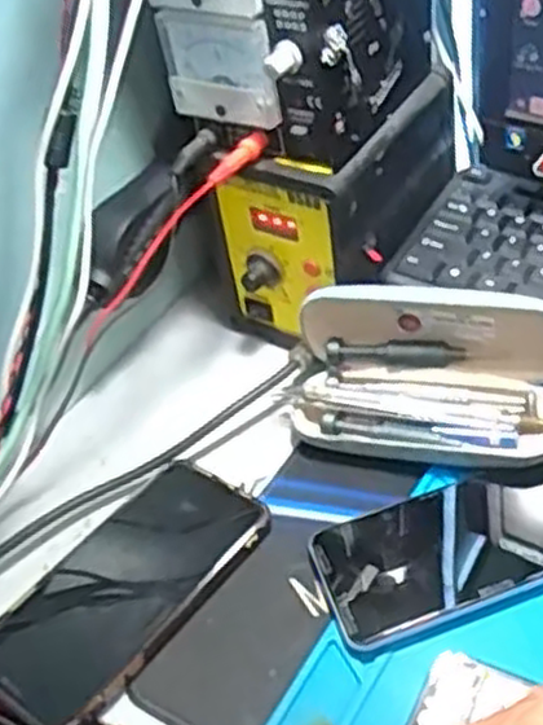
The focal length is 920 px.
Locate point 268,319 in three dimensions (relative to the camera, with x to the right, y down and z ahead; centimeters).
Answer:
(0.0, -2.8, 62.0)

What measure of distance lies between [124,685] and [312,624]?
9.7cm

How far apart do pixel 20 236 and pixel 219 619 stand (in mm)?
234

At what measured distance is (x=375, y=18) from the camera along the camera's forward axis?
0.51m

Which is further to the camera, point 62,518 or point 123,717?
point 62,518

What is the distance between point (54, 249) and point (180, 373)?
0.577 feet

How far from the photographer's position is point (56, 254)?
0.47 m

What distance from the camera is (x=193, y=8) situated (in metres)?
0.49

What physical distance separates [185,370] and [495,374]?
0.693 ft

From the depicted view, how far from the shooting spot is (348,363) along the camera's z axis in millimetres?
568

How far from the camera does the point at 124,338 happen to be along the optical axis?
26.22 inches

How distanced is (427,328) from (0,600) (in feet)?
0.94

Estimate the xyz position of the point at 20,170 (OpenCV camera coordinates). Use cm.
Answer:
(-13.0, -10.0, 50.7)

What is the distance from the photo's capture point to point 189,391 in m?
0.62

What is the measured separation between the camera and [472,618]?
0.45 meters

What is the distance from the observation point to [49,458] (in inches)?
22.69

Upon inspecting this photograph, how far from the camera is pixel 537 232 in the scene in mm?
576

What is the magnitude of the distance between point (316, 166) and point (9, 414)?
0.697 ft

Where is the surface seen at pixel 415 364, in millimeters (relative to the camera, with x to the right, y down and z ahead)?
(89, 2, 557)

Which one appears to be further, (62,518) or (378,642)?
(62,518)
